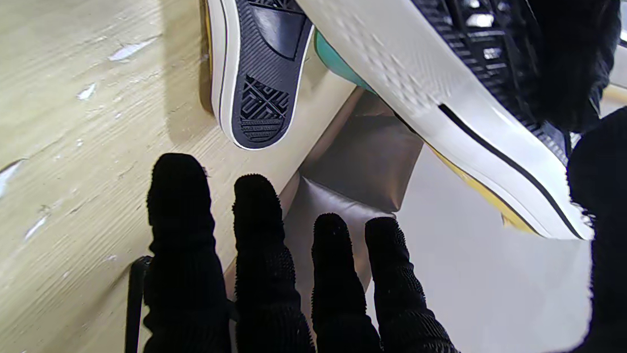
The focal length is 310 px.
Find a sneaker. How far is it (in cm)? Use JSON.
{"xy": [260, 28], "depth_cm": 23.0}
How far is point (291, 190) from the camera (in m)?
0.595
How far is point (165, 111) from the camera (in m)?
0.246
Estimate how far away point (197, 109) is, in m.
0.282
